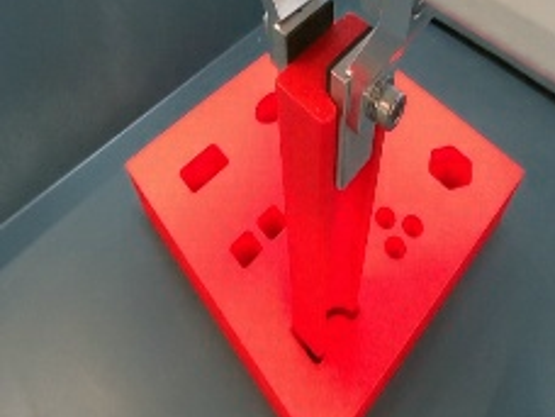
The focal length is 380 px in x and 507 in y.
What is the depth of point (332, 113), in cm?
12.1
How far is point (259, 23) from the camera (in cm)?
46.4
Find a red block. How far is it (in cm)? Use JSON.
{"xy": [210, 184], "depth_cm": 29.3}
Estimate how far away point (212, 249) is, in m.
0.267
